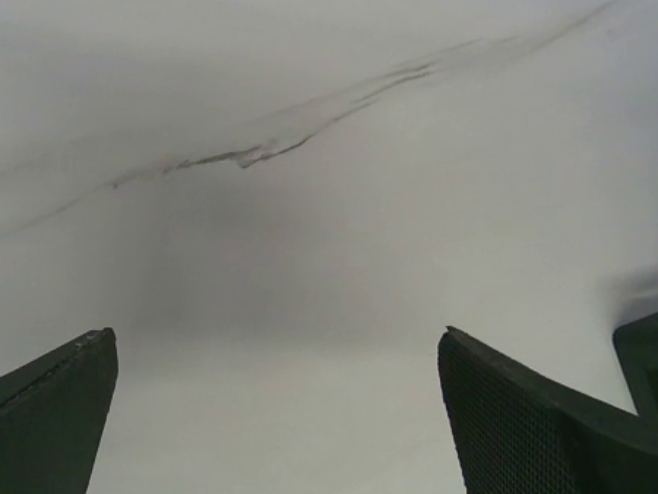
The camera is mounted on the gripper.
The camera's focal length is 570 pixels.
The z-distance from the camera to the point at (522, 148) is 25.8 cm.
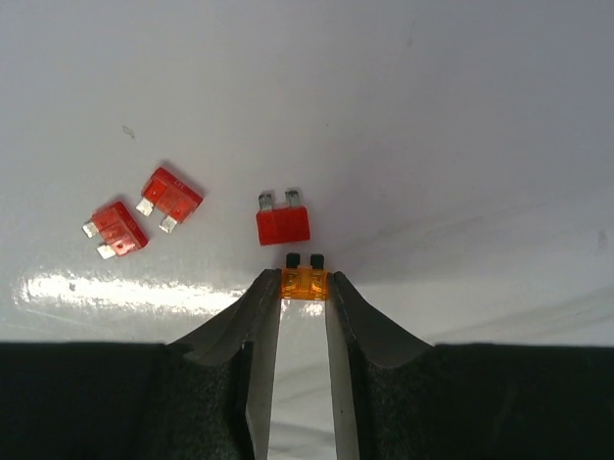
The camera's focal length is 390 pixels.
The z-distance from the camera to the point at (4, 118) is 12.9 cm.
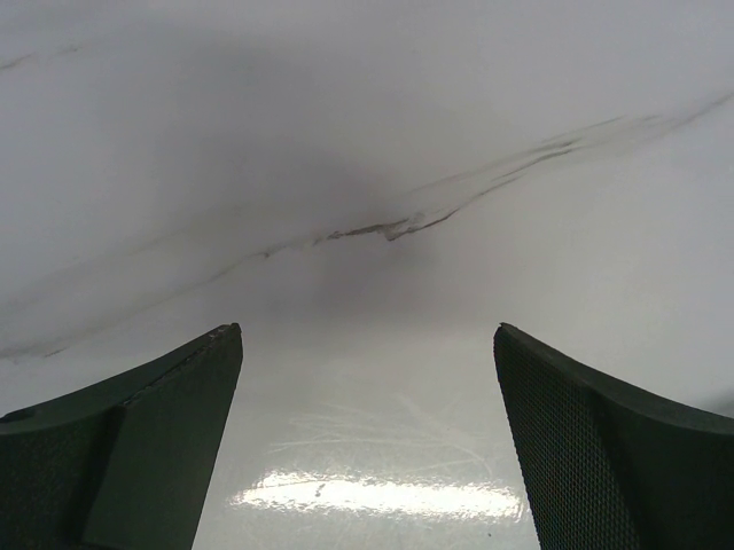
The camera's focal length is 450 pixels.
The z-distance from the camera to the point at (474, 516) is 19.7 cm.
